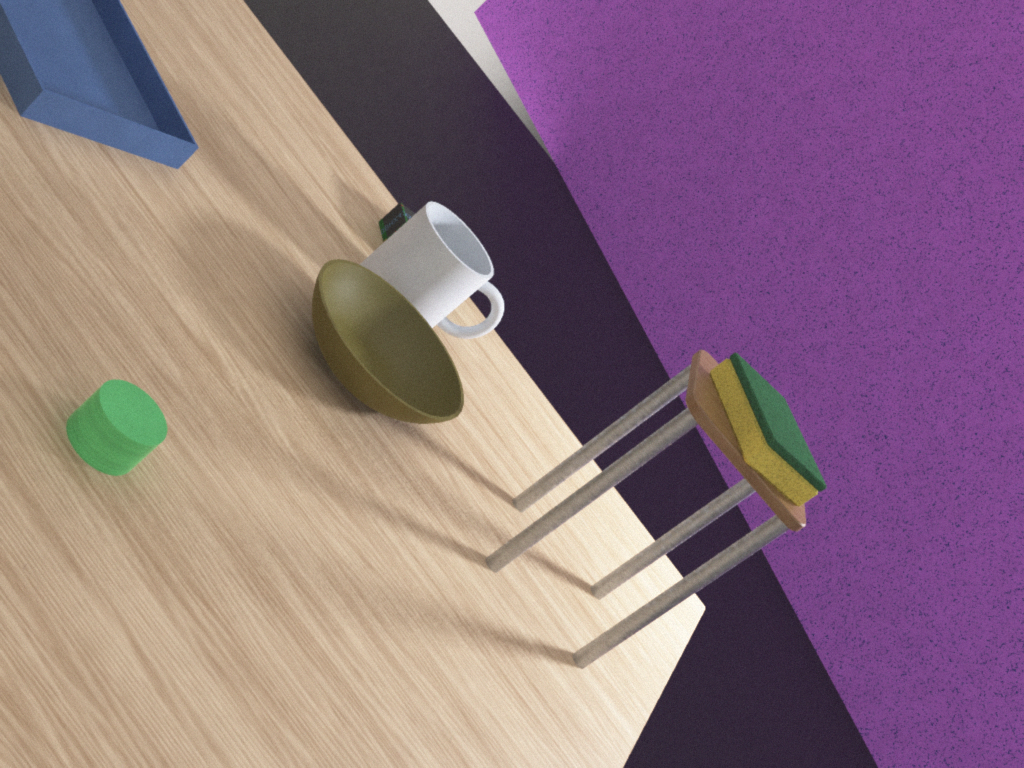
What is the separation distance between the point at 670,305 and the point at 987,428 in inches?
53.41

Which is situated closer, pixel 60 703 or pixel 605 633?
pixel 60 703

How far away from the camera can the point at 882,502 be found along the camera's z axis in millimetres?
4020

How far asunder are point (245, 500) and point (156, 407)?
8.3 cm

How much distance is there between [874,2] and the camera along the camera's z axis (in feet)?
15.41

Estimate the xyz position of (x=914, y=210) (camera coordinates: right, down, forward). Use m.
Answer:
(1.409, -0.607, 4.300)

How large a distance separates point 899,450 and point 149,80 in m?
3.56

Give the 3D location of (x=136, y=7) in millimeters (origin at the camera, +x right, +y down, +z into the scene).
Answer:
(-294, -295, 962)

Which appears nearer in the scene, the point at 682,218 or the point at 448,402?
the point at 448,402

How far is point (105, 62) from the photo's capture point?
0.85 meters

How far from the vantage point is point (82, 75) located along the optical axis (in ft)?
2.68

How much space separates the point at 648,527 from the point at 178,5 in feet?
8.71

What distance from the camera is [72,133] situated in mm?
766

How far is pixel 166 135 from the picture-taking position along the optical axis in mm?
812

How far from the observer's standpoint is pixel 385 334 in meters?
0.91

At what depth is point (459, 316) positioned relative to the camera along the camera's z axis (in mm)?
1088

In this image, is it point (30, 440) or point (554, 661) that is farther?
point (554, 661)
